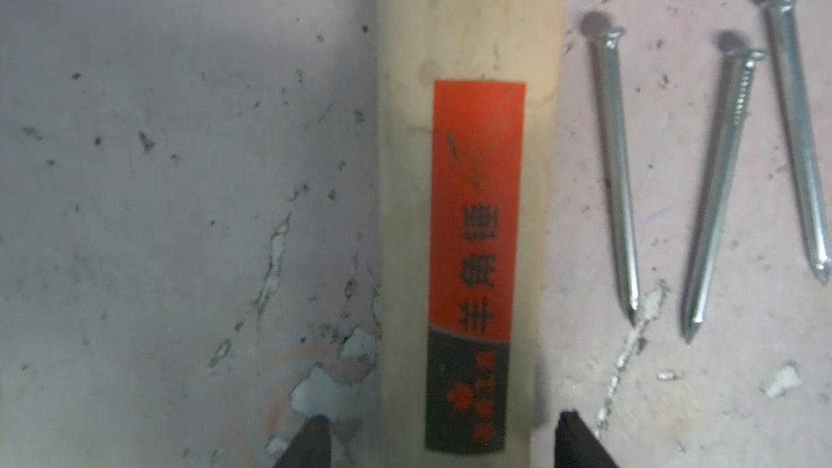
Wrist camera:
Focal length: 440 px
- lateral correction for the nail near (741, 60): right
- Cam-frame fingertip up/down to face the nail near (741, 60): up
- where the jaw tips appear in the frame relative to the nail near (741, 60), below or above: below
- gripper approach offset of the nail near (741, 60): 29 mm
